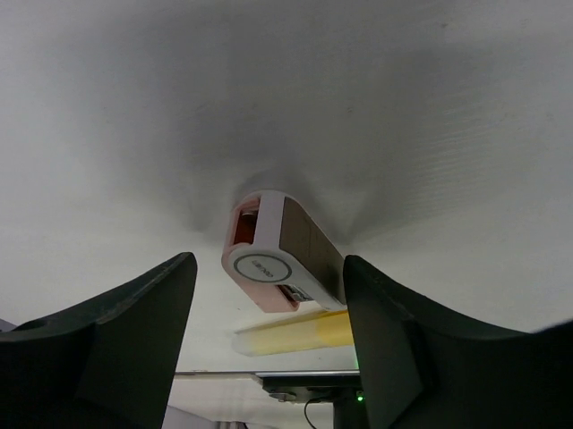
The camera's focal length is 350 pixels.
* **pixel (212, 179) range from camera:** 12.5cm
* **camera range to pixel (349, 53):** 8.5cm
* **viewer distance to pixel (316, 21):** 8.0cm
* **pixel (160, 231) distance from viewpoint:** 15.4cm
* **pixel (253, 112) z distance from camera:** 10.1cm
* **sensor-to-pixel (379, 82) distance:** 9.1cm
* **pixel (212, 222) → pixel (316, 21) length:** 8.9cm
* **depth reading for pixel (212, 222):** 14.6cm
